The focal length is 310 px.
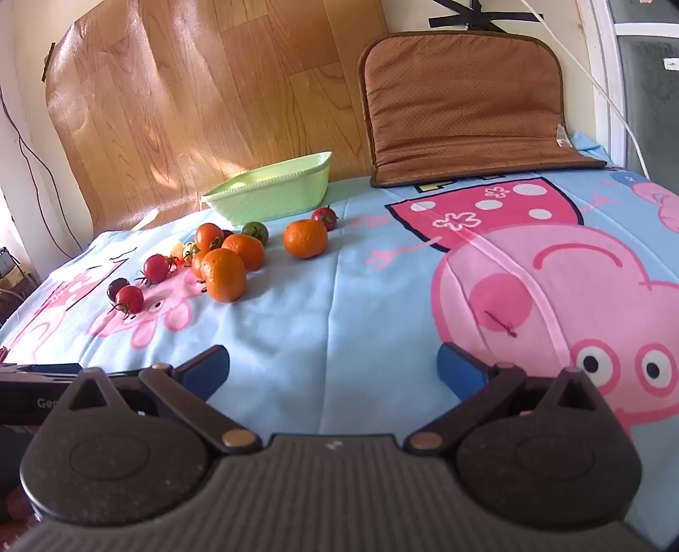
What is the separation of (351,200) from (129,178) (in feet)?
1.725

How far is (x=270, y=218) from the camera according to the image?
0.398m

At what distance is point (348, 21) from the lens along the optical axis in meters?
0.382

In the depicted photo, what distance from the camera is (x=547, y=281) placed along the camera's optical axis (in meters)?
0.170

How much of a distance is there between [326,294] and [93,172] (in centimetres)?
71.1

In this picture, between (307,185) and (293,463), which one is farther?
(307,185)

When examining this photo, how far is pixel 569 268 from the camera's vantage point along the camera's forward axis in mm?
172

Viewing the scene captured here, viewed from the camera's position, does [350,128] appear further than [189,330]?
Yes

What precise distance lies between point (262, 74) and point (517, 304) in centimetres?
50.2

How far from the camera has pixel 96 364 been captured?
0.211 meters

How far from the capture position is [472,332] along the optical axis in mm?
157

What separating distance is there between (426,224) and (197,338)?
0.215 metres

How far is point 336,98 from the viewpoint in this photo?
1.570 feet

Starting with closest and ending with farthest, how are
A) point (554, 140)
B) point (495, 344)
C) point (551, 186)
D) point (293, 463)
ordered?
point (293, 463) → point (495, 344) → point (551, 186) → point (554, 140)

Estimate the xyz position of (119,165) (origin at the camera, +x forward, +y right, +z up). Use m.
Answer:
(0.563, -0.472, 0.238)

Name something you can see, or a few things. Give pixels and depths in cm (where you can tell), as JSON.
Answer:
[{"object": "pale green bowl", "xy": [271, 200], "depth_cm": 37.7}, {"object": "small red tomato", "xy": [324, 218]}, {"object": "brown cushion", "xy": [467, 111], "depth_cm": 44.8}]

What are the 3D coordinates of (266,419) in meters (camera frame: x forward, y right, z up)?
(0.143, -0.032, -0.073)

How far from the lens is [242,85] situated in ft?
1.501
